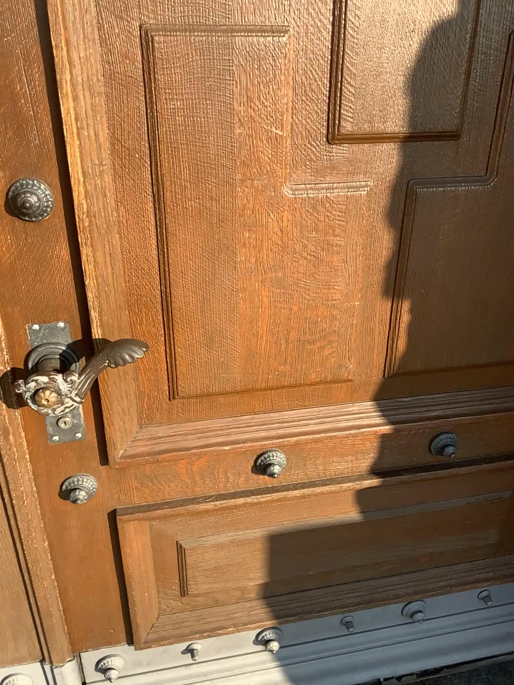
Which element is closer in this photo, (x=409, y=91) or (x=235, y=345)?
(x=409, y=91)

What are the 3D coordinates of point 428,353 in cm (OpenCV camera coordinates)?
(33, 3, 109)

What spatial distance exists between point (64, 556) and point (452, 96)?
3.51 ft

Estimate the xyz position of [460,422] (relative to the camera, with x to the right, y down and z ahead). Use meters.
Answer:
(0.42, 0.18, 1.16)

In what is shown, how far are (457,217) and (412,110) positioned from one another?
0.67ft

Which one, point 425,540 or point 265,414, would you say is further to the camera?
point 425,540

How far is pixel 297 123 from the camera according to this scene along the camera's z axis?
86 cm

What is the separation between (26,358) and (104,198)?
0.97ft

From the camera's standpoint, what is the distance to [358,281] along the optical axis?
0.98 metres

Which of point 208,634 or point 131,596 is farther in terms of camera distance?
point 208,634

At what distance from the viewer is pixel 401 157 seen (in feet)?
3.01

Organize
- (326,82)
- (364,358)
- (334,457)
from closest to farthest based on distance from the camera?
(326,82)
(364,358)
(334,457)

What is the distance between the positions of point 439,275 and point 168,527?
2.33 feet

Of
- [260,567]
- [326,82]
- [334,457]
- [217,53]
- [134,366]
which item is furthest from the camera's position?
[260,567]

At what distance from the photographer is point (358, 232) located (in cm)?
94

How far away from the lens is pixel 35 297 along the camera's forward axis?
2.88ft

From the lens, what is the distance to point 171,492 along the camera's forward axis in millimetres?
1090

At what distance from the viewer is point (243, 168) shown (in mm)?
858

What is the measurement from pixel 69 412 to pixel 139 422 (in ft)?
0.47

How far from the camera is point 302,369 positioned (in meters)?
1.03

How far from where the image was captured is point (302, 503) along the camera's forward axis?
119cm

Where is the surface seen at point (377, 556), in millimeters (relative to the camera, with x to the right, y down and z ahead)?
(276, 503, 1291)

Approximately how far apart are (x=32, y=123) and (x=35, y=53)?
0.28ft
